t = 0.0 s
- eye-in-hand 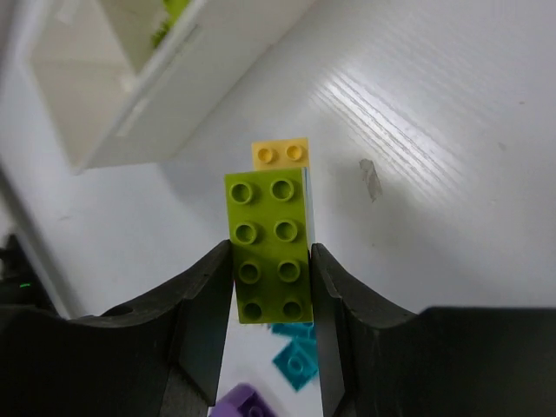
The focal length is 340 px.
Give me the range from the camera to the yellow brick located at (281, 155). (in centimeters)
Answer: 14.8 centimetres
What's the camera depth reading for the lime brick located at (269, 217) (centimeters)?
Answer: 13.6 centimetres
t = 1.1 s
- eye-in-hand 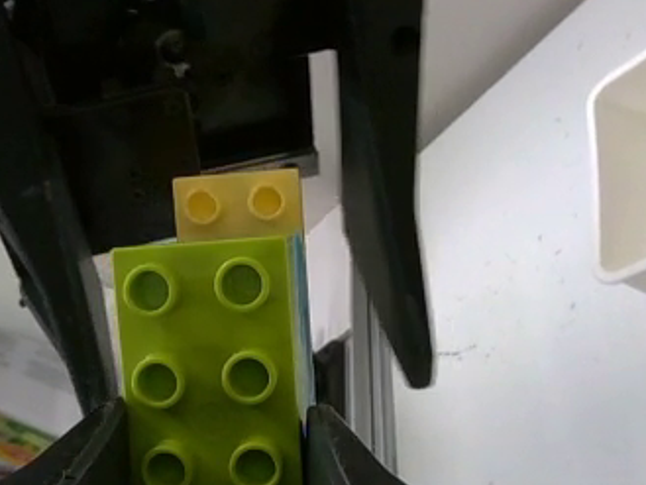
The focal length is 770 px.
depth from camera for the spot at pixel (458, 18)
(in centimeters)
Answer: 73.1 centimetres
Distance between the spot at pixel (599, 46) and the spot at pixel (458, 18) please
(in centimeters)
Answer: 13.7 centimetres
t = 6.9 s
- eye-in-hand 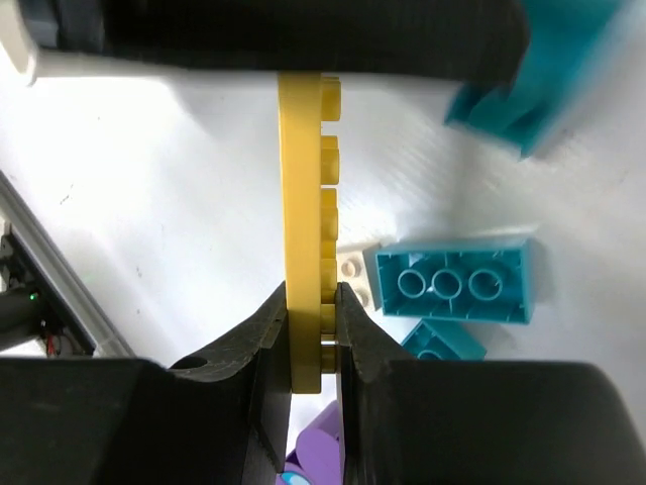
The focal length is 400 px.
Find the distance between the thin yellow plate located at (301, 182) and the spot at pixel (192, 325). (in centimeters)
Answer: 24.5 centimetres
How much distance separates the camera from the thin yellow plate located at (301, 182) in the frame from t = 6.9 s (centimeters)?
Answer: 10.8 centimetres
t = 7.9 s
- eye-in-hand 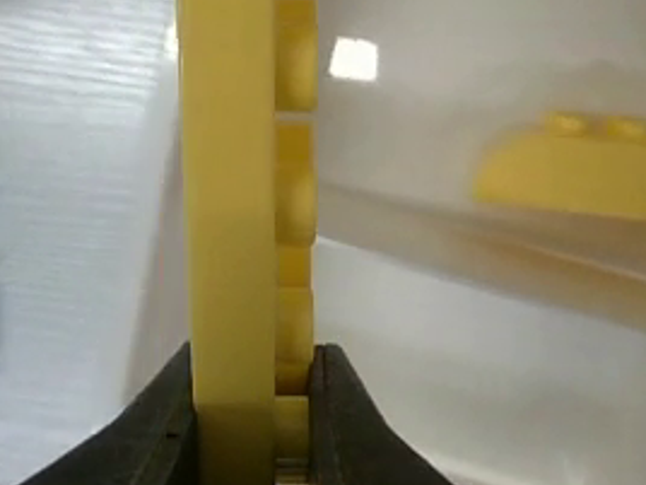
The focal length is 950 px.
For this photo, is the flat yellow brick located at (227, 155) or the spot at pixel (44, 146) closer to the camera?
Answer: the flat yellow brick located at (227, 155)
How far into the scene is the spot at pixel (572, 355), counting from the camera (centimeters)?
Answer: 28.6 centimetres
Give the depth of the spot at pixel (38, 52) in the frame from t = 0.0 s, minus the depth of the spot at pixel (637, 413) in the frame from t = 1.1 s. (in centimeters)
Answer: -12.7 centimetres
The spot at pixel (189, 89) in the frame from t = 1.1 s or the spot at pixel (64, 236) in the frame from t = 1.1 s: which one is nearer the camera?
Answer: the spot at pixel (64, 236) in the frame from t = 1.1 s
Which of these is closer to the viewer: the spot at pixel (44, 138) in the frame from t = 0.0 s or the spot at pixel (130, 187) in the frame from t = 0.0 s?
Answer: the spot at pixel (130, 187) in the frame from t = 0.0 s
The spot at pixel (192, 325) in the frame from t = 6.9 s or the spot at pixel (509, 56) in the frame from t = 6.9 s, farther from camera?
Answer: the spot at pixel (192, 325) in the frame from t = 6.9 s
